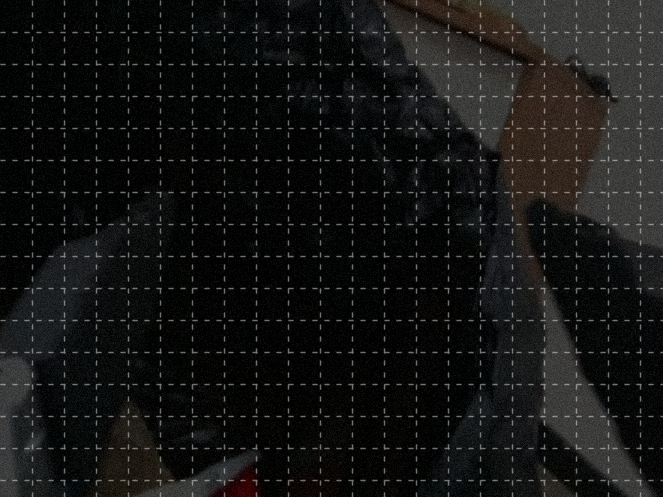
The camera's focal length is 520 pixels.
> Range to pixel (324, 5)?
Approximately 0.203 metres
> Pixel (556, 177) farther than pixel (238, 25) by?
Approximately 0.526 metres
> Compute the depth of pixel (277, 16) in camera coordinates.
Approximately 0.203 metres
